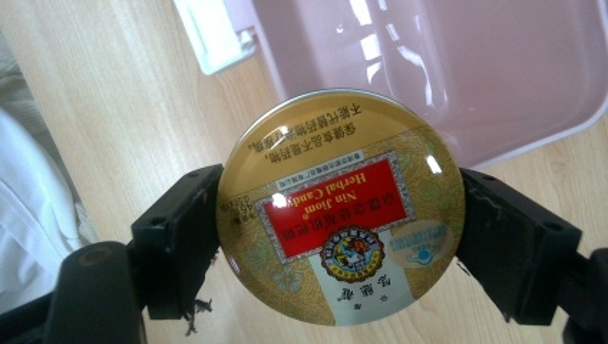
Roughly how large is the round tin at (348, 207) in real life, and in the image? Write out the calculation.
Actual size ≈ 6.5 cm
Opposite edges: (218, 207), (463, 207)
Apparent size = 463 − 218 = 245 px
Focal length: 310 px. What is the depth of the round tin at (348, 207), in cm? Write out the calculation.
Distance = focal length × actual size / apparent size = 310 × 6.5 / 245 = 8.2 cm
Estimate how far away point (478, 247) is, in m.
0.082
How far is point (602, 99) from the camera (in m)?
0.149
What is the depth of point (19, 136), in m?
0.273
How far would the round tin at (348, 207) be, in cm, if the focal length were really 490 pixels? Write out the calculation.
Distance = focal length × actual size / apparent size = 490 × 6.5 / 245 = 13.0 cm
